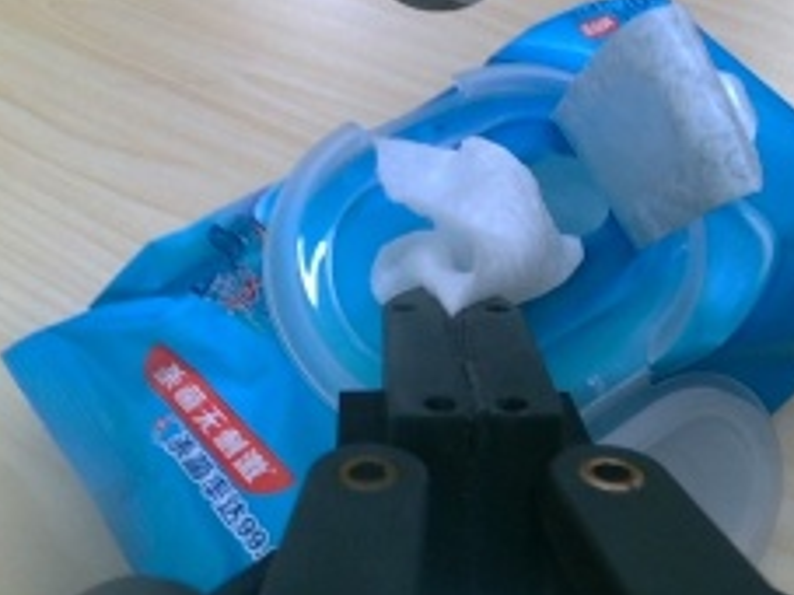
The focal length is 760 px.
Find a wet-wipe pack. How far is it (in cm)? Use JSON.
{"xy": [183, 383], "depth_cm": 18.6}
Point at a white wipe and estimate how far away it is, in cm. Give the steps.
Location: (655, 120)
Edge pixels: (610, 41), (711, 204)
Size in pixels = √((711 − 610)² + (204 − 41)²) = 192 px
Physical size ≈ 3.7 cm
Depth = focal length × physical size / size in pixels = 760 × 3.7 / 192 = 14.6 cm
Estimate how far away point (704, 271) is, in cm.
17.4
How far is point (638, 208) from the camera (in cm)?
15.8
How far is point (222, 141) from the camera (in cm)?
27.7
